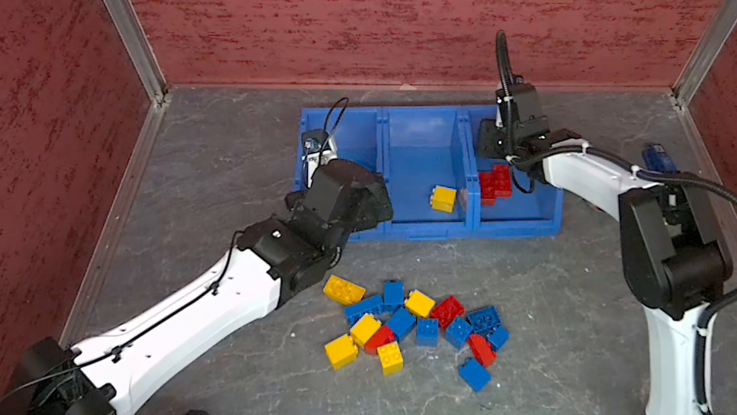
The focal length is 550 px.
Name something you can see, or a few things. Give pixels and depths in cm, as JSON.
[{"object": "blue lego brick", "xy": [472, 371], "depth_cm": 85.6}, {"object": "yellow lego brick", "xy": [341, 352], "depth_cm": 85.2}]
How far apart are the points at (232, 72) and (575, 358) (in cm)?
89.8
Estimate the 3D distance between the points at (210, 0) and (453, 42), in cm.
50.2
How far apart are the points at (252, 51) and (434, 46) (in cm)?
39.3
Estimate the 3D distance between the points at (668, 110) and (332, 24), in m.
0.750
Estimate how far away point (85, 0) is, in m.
1.004
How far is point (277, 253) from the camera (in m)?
0.570
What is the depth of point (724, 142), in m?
1.134
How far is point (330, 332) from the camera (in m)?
0.896
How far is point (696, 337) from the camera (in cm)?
59.8
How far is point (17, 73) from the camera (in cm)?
82.2
